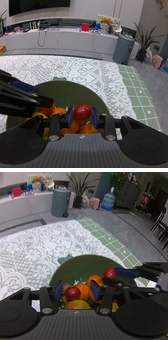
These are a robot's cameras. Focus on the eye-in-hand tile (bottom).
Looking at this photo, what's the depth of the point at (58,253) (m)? Somewhere near 0.317m.
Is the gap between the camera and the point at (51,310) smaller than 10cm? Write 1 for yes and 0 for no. 1
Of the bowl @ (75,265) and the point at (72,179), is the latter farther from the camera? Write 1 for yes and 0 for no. 1
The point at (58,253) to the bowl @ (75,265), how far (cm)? Best guess: 11.6cm.
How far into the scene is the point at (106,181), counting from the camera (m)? Roughly 1.833m from the viewpoint.
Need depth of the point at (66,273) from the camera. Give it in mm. Looks like 213mm.
